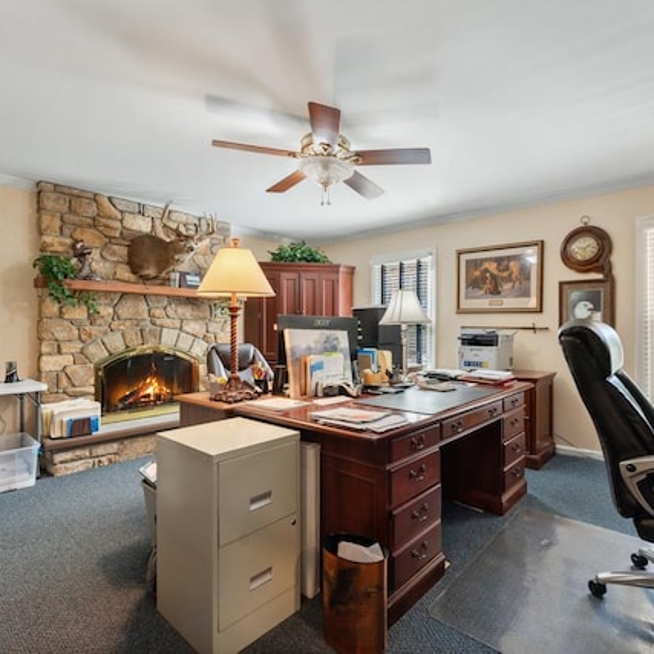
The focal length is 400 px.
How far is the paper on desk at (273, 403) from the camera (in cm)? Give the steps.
Endpoints: (246, 403), (307, 403)
Physical size ~ 31.1 cm
Apparent size = 307 - 246 = 61 px
Distance from the camera = focal length * physical size / apparent size = 400 * 31.1 / 61 = 203.9 cm
